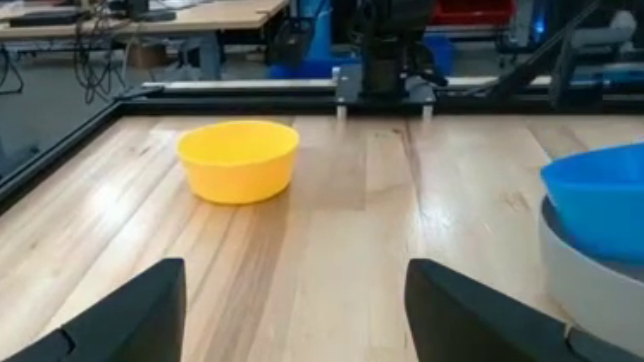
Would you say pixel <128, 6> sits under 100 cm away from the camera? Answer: No.
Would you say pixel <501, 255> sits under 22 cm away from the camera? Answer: No.
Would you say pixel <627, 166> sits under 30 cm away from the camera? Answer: No.
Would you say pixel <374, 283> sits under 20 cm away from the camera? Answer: No.
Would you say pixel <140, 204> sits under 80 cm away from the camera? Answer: Yes.
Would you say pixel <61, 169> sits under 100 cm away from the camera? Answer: Yes.
